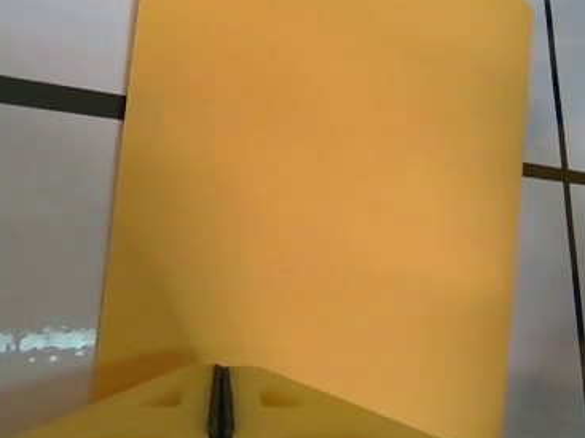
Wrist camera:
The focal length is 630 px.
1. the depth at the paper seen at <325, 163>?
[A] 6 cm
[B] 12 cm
[B]
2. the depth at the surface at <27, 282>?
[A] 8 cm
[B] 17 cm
[A]
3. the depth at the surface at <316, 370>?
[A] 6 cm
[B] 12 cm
[B]
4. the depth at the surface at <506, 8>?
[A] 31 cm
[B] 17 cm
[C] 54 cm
[B]
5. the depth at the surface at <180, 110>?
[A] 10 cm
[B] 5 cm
[A]
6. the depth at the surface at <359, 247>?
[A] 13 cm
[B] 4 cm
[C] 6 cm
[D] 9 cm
[A]
